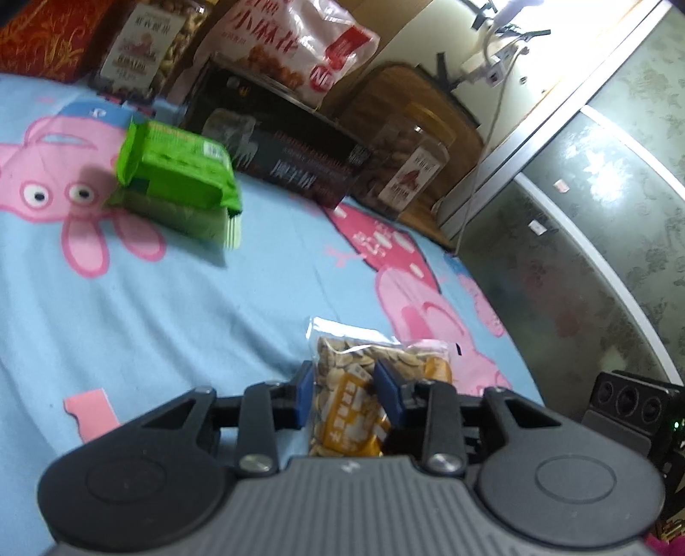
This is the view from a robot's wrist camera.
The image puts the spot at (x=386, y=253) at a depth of 36.9 centimeters.
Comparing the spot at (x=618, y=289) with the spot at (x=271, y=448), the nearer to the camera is the spot at (x=271, y=448).
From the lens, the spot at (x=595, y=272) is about 49.9 centimeters away.
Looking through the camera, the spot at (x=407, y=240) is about 47.1 centimeters away.
